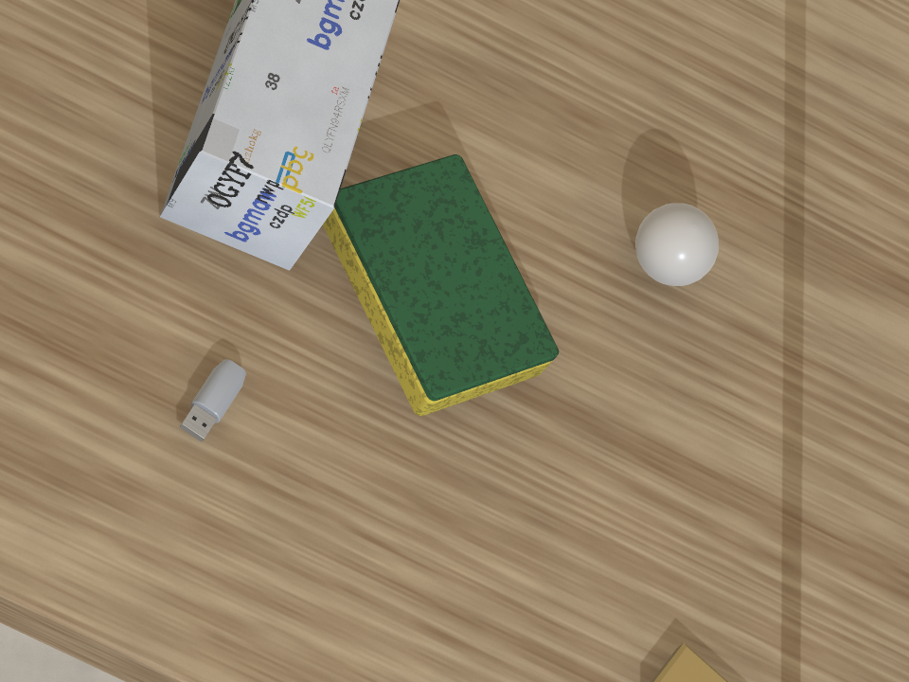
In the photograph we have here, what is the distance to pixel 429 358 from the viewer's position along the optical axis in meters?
1.391

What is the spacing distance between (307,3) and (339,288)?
0.432ft

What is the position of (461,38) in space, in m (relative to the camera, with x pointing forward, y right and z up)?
(1.501, 0.003, 0.148)

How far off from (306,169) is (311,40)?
0.066 meters

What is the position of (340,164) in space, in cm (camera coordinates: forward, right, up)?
(136.7, -5.1, 7.8)

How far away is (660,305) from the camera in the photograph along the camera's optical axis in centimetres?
147.8

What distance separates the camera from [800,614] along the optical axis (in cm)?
143.4

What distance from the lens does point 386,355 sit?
141.0 cm

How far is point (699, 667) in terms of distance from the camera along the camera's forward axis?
1390mm

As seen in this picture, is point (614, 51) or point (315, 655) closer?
point (315, 655)

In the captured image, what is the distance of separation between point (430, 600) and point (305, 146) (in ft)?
0.686

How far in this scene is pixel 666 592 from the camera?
141.4 centimetres

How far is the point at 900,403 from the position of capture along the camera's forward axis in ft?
4.935

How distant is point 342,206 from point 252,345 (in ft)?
0.252

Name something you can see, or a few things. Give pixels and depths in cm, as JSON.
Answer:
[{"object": "sponge", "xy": [438, 284], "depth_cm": 140.9}]

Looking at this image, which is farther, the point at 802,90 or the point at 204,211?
the point at 802,90

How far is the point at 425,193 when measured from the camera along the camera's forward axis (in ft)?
4.681

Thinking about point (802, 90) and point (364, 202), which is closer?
point (364, 202)
